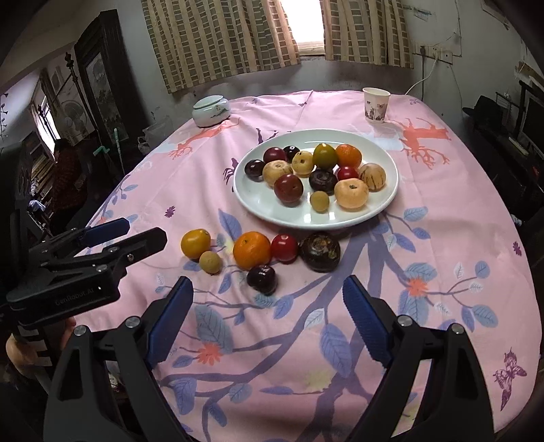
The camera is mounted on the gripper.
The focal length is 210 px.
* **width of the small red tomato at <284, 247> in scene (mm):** 30
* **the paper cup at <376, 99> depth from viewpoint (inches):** 15.1
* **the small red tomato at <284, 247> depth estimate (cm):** 22.7
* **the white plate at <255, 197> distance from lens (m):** 0.316
